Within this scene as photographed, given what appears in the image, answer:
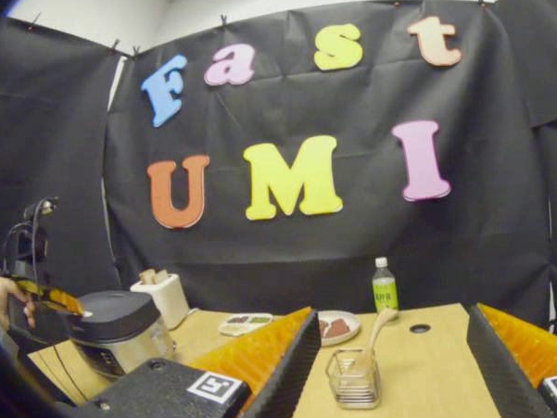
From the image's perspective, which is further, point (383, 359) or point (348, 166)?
point (348, 166)

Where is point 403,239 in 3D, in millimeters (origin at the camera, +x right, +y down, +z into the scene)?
(404, 118, 906)

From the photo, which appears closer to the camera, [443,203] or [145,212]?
[443,203]

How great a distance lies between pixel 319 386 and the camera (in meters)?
0.488

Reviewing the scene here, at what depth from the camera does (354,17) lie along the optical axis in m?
1.021

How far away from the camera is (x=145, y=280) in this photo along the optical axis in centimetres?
90.4

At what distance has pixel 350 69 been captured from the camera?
101.4 cm

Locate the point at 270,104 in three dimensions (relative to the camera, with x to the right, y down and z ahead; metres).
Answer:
(-0.056, -0.461, 1.120)

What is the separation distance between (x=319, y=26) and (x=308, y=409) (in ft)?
4.796

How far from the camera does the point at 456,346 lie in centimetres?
50.4

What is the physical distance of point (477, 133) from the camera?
81.2 cm

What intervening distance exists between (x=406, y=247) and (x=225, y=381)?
3.053 feet

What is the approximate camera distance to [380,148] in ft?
3.126

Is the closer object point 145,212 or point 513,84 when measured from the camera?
point 513,84

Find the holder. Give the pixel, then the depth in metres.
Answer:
(354, 379), 0.383 metres

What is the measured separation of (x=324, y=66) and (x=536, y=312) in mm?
1364

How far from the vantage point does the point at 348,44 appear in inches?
40.22

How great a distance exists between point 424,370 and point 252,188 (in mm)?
882
